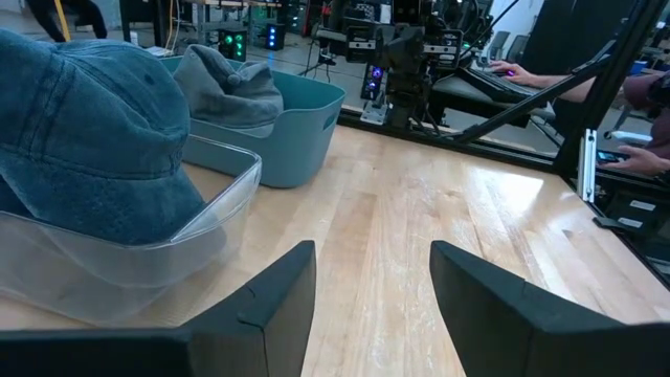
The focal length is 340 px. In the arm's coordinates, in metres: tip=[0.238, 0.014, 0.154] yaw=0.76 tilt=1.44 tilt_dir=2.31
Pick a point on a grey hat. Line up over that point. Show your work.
Grey hat: at (225, 88)
Where the gripper would land: below the image
Error right in the image ≈ -0.158 m
Error up in the image ≈ 0.382 m
Image right, in the arm's axes = (cos(yaw), sin(yaw)) = (cos(0.76), sin(0.76)) = (0.725, 0.689)
Image up, in the arm's axes = (-sin(yaw), cos(yaw)) = (-0.689, 0.725)
Move = error right * image right + error up * image up = -0.158 * (0.725, 0.689) + 0.382 * (-0.689, 0.725) = (-0.378, 0.168) m
New position = tip + move = (0.238, 0.014) + (-0.378, 0.168) = (-0.140, 0.182) m
Distance to move = sqrt((-0.378)^2 + 0.168^2) = 0.414 m
Lined up before moving (within 0.02 m)? 0.414 >= 0.02, so no
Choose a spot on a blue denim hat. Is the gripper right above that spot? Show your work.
Blue denim hat: at (85, 137)
Where the gripper would land: below the image
Error right in the image ≈ -0.160 m
Error up in the image ≈ 0.103 m
Image right, in the arm's axes = (cos(yaw), sin(yaw)) = (cos(0.76), sin(0.76)) = (0.725, 0.689)
Image up, in the arm's axes = (-sin(yaw), cos(yaw)) = (-0.689, 0.725)
Move = error right * image right + error up * image up = -0.160 * (0.725, 0.689) + 0.103 * (-0.689, 0.725) = (-0.187, -0.036) m
New position = tip + move = (0.238, 0.014) + (-0.187, -0.036) = (0.051, -0.022) m
Distance to move = sqrt((-0.187)^2 + (-0.036)^2) = 0.190 m
Lined up (within 0.02 m)? 0.190 >= 0.02, so no
